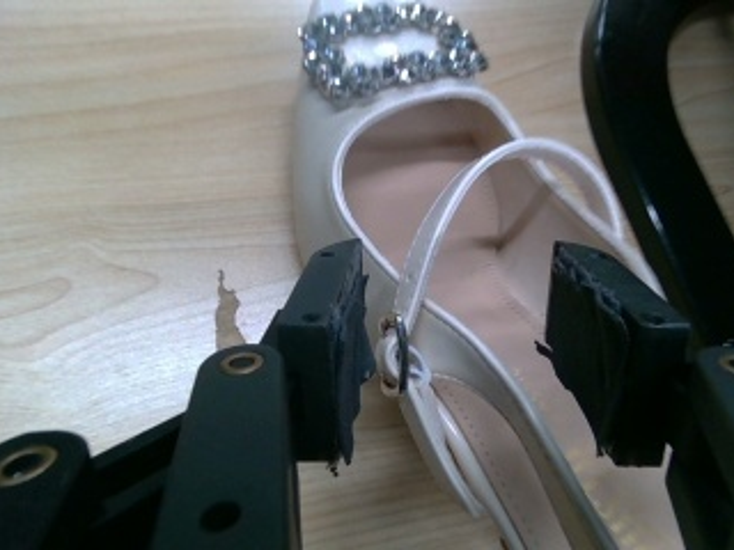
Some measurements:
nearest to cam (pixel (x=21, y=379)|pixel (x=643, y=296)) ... Pixel (x=643, y=296)
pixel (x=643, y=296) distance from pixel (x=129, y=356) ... 5.5 inches
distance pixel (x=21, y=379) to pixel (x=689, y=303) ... 8.9 inches
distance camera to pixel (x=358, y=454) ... 6.1 inches
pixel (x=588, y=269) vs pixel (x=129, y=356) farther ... Pixel (x=129, y=356)
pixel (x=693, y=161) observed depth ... 8.2 inches
